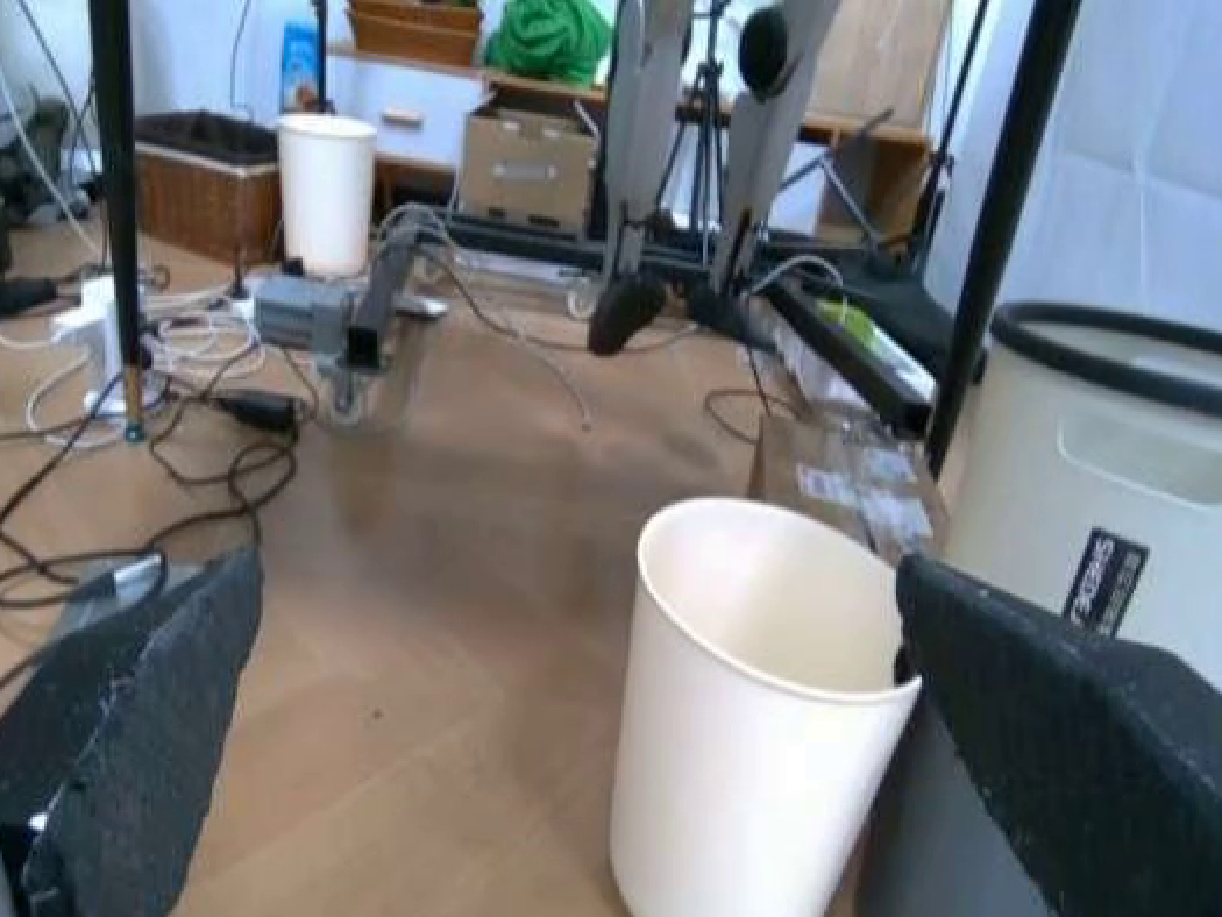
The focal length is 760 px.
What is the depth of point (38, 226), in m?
1.969
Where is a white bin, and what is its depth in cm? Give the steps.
Location: (764, 713)
Endpoints: (622, 729), (889, 756)
Apparent size = √((889 − 622)² + (756 − 729)²) = 268 px
True size ≈ 19.2 cm
Depth = focal length × true size ÷ apparent size = 760 × 19.2 ÷ 268 = 54.4 cm
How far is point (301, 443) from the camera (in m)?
1.264
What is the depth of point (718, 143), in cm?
221.1
